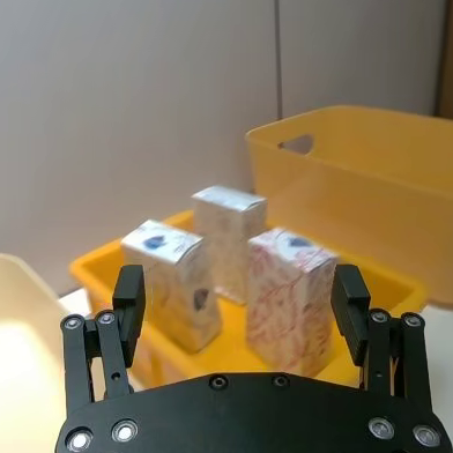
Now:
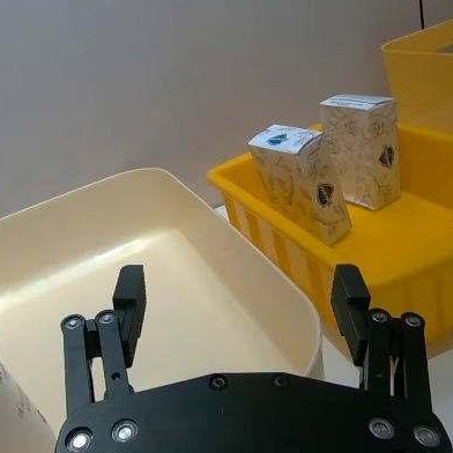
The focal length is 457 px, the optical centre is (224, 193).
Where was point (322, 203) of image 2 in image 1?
[197, 308]
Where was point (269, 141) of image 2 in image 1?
[146, 243]
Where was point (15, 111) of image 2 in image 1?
out of view
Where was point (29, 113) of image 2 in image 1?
out of view
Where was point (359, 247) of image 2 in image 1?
[230, 350]
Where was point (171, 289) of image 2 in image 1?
[21, 407]
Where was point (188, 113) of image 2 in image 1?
[48, 191]
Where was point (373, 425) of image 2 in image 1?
on the gripper
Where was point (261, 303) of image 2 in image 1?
hidden
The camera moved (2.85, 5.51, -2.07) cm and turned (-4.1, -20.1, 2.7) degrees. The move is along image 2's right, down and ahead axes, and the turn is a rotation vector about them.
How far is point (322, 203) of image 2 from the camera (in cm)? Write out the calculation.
Match in image 1: (197, 308)
Lens distortion: small
Corrected for the turn = (197, 308) rotated by (4.1, 20.1, -2.7) degrees = (365, 275)
Shift in y = 275 - 203 = 72 px
Pixels from centre = 275 - 193 = 82 px
Depth = (focal length * move down - pixels from centre * move ahead) / shift = (457 * 5.51 - 82 * (-2.07)) / 72 = (2518.07 - (-169.74)) / 72 = 2687.81 / 72 = 37.3 cm
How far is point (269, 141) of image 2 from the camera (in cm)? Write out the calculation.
Match in image 1: (146, 243)
Lens distortion: small
Corrected for the turn = (146, 243) rotated by (4.1, 20.1, -2.7) degrees = (310, 210)
Shift in y = 210 - 141 = 69 px
Pixels from centre = 210 - 193 = 17 px
Depth = (focal length * move down - pixels from centre * move ahead) / shift = (457 * 5.51 - 17 * (-2.07)) / 69 = (2518.07 - (-35.19)) / 69 = 2553.26 / 69 = 37.0 cm
